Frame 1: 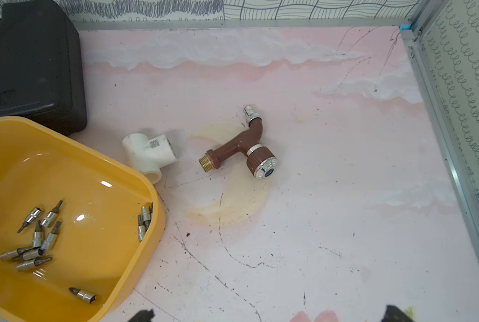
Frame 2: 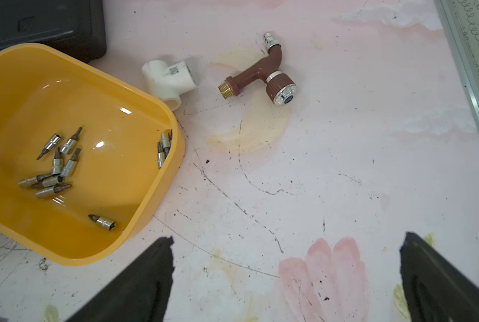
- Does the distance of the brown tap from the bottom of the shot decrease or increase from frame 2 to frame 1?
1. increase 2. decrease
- 2
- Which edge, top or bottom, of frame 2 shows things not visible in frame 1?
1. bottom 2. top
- 1
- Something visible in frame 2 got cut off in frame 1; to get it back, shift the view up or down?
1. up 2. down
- 2
